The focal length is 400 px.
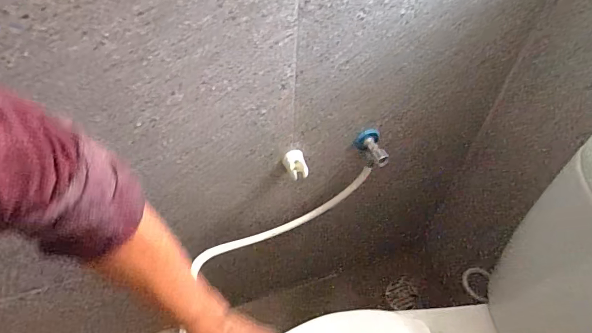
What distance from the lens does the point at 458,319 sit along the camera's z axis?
2.196 ft

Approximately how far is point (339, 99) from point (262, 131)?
12.4 centimetres

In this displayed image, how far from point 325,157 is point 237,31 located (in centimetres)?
29.4

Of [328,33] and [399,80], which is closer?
[328,33]

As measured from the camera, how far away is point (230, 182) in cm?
66.1

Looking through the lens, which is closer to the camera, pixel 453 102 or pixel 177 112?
pixel 177 112

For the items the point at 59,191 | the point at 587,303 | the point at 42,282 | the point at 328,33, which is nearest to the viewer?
the point at 59,191

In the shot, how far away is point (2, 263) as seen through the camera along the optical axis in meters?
0.604

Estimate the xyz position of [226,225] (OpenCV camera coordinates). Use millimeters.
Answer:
(-127, 107, 735)

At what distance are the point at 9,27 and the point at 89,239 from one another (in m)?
0.228

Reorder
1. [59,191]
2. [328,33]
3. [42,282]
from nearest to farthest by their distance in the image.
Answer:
[59,191] → [328,33] → [42,282]

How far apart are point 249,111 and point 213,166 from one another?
11.5cm

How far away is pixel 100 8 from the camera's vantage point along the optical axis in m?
0.393

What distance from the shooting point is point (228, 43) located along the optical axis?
0.468 meters

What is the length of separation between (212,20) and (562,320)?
2.151ft

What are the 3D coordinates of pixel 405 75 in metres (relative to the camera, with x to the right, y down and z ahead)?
(0.166, -0.138, 0.611)

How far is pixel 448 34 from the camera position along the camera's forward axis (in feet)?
1.904

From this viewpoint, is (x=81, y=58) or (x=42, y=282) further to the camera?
(x=42, y=282)

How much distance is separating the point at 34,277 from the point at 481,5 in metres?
0.815

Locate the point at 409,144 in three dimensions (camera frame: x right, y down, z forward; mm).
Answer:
(208, -40, 737)

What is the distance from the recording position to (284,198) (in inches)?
29.00

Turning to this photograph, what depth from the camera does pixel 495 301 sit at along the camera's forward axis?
66.9 cm

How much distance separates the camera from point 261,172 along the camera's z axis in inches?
26.18
